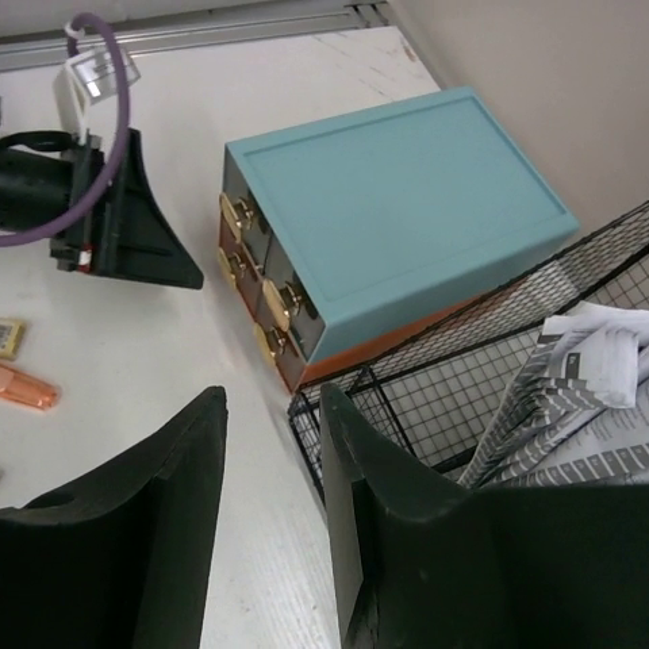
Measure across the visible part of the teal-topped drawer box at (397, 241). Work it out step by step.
Actual size: about 16.9 cm
Edges: (332, 119), (435, 312)
Size in pixels = sqrt((435 - 332)^2 + (312 - 119)^2) = 219 px
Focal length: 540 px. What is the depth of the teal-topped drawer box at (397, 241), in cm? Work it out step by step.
Distance = focal length * actual size / size in pixels = 540 * 16.9 / 219 = 41.7 cm
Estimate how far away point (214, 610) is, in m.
0.386
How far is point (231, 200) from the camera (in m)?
0.423
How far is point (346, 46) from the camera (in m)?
0.689
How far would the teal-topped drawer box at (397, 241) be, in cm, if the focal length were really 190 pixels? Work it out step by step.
Distance = focal length * actual size / size in pixels = 190 * 16.9 / 219 = 14.7 cm
